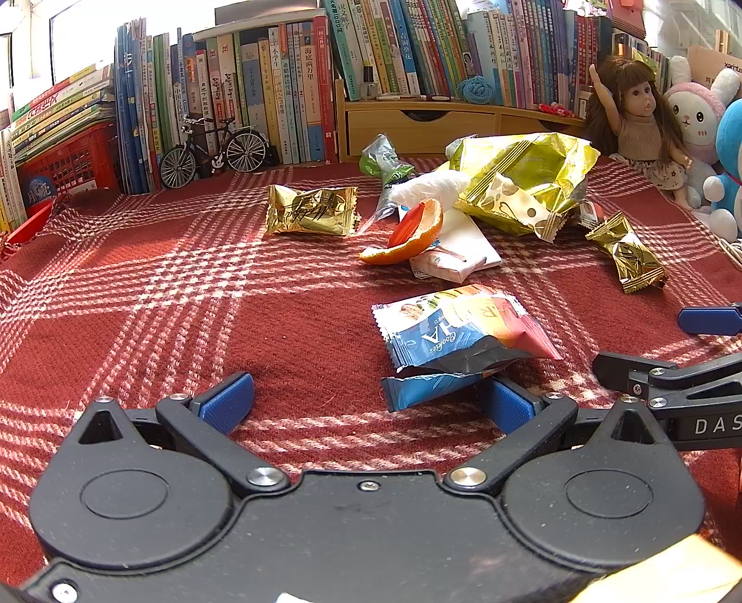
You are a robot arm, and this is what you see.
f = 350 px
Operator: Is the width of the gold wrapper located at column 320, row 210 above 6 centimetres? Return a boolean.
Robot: False
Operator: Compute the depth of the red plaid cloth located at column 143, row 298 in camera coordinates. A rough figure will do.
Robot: 21 centimetres from the camera.
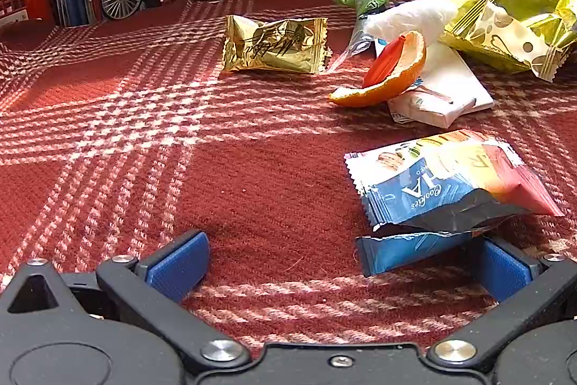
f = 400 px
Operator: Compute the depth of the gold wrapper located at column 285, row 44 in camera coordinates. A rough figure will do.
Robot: 25 centimetres from the camera.
